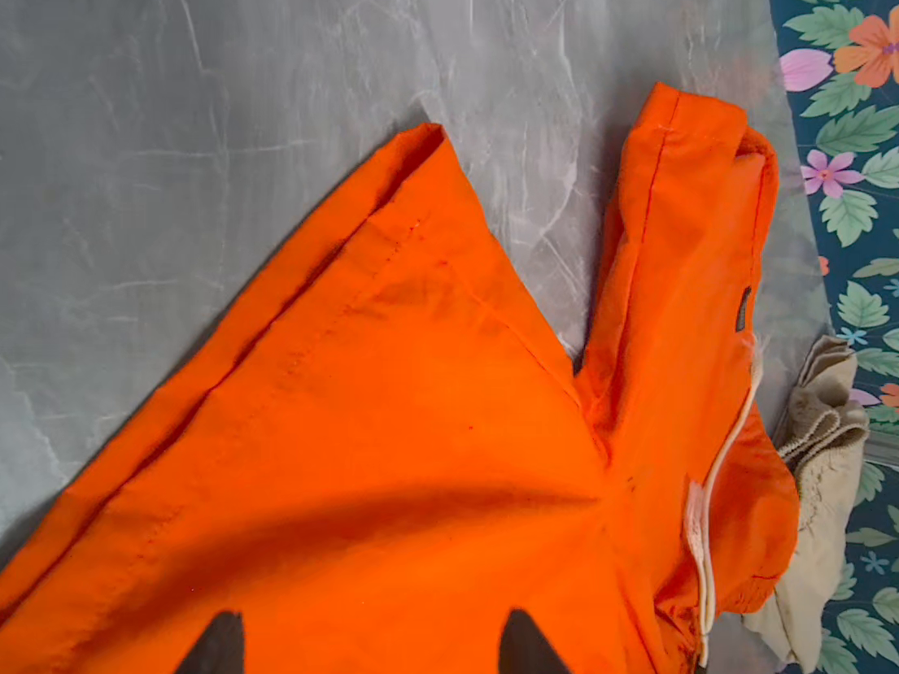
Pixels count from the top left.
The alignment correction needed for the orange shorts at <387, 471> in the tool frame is 0.008 m to the right and 0.089 m down.
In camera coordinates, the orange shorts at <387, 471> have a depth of 0.267 m.
